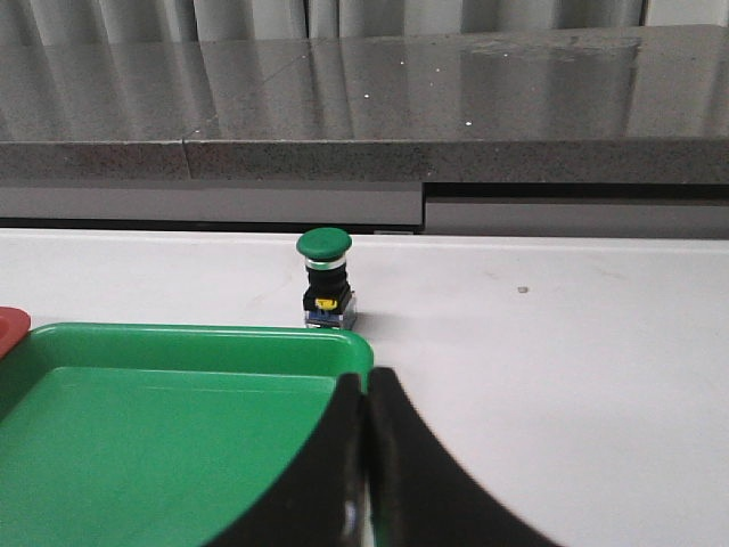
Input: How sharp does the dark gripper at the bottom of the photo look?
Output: Blurry and out of focus
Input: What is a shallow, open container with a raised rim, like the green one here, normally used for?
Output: It is normally used for holding or carrying things.
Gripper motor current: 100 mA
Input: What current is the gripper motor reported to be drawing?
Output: The gripper motor is reported to be drawing 100 mA.
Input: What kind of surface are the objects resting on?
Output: They are resting on a smooth, white tabletop.
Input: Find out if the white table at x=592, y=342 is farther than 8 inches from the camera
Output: yep
